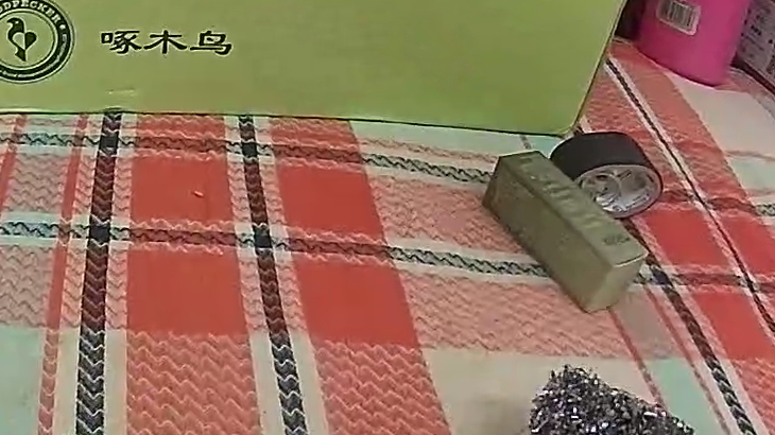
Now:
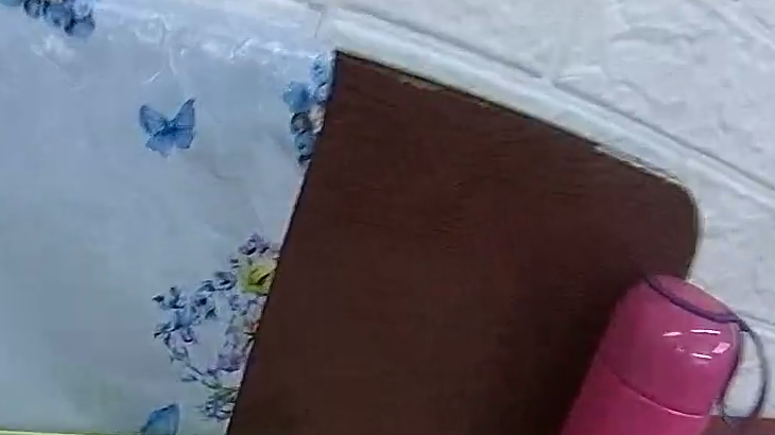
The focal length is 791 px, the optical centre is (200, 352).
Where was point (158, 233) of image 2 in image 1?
out of view
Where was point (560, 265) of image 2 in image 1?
out of view
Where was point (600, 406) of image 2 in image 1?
out of view
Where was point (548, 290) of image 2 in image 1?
out of view
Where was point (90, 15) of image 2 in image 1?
out of view
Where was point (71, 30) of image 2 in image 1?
out of view
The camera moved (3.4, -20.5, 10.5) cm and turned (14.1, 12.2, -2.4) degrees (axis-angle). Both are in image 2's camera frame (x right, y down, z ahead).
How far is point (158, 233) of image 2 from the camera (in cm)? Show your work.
In image 1: out of view, so can't triangulate
Estimated depth: about 26.0 cm
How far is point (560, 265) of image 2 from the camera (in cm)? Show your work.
In image 1: out of view, so can't triangulate
Estimated depth: about 30.7 cm
